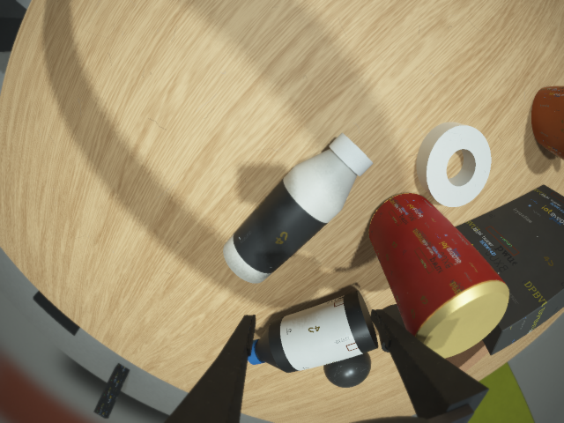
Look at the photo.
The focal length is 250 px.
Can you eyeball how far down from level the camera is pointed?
Approximately 63°.
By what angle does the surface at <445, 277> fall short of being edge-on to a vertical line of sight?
Approximately 0°.
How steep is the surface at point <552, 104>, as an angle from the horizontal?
Approximately 84°.
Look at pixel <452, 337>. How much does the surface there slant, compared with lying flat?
Approximately 0°.
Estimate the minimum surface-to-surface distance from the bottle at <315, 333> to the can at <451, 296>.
Approximately 4.0 cm.
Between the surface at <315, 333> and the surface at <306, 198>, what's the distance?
Approximately 13.4 cm.
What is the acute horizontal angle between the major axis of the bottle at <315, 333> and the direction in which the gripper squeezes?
Approximately 29°.
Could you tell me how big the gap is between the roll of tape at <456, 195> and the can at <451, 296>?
Approximately 0.5 cm.
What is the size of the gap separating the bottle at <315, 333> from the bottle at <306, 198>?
Approximately 6.2 cm.
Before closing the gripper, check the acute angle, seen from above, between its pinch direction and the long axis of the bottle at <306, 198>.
Approximately 49°.
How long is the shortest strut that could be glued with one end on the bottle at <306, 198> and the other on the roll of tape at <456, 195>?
Approximately 4.8 cm.
